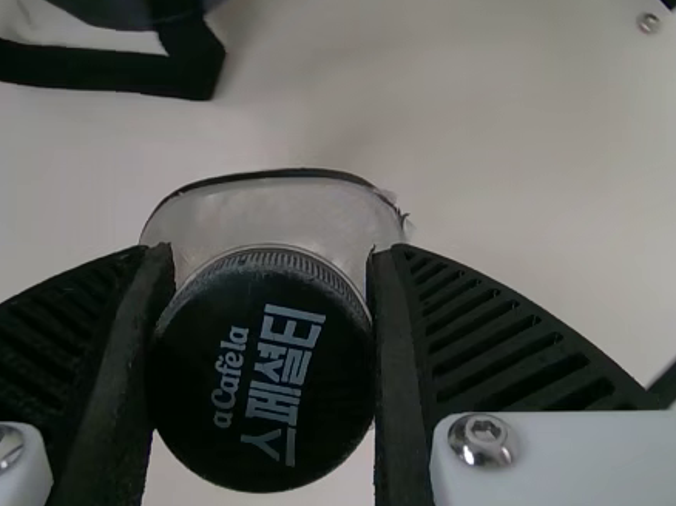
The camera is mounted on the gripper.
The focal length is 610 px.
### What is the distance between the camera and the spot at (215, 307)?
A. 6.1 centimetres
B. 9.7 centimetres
B

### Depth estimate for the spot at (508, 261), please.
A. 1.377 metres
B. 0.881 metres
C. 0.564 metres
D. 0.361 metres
D

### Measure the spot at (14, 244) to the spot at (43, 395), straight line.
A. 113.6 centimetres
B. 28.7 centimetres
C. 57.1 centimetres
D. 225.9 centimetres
B

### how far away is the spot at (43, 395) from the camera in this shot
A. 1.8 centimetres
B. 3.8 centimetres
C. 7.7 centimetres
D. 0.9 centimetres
C

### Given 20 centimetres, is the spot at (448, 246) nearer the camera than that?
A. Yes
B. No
B

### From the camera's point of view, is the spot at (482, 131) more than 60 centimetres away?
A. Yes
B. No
B

